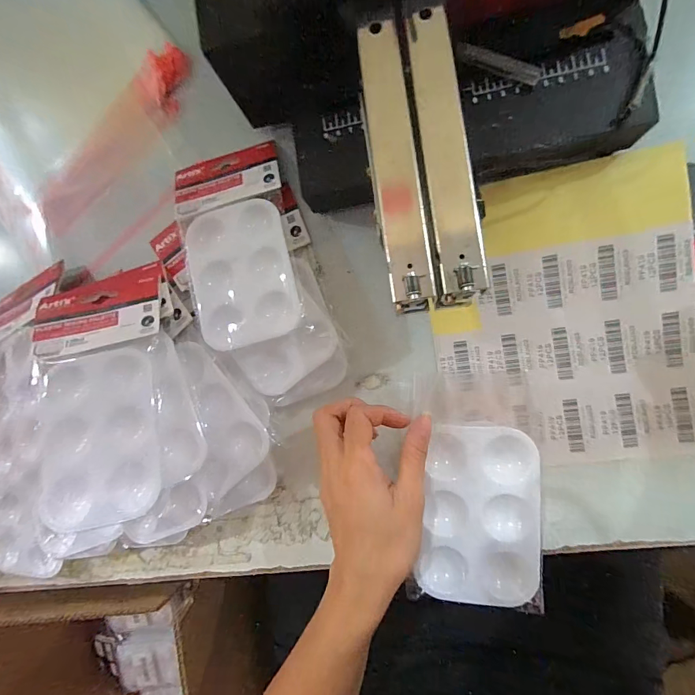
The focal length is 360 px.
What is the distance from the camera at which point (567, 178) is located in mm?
289

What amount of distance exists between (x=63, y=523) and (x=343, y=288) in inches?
10.71

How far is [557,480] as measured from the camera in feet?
0.99

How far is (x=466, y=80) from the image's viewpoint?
27.2cm

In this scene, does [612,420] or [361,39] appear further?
[612,420]

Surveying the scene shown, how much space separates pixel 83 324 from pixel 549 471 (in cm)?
40.0

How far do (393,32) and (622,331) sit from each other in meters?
0.28

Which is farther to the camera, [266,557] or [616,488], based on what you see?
[266,557]

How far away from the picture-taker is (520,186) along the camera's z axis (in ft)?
0.98

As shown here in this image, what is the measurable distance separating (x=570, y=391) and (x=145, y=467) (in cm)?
33.8

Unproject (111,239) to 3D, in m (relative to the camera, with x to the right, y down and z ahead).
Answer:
(-0.240, -0.109, 0.369)

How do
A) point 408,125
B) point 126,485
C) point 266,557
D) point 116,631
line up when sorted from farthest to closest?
1. point 116,631
2. point 266,557
3. point 126,485
4. point 408,125

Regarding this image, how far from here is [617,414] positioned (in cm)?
29.6

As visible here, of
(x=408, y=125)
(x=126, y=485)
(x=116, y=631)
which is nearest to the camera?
(x=408, y=125)

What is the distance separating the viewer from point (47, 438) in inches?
10.92

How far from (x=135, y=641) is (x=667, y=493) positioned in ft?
2.79

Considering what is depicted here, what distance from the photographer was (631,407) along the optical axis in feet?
0.97

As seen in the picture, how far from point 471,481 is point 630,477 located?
0.474 feet

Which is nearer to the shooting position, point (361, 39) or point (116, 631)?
point (361, 39)

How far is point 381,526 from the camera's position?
22.2cm

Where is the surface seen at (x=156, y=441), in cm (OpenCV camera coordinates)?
(-14.2, 7.0, 27.1)

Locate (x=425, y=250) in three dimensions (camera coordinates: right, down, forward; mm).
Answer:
(45, -56, 211)

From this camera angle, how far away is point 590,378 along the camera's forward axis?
0.30 meters
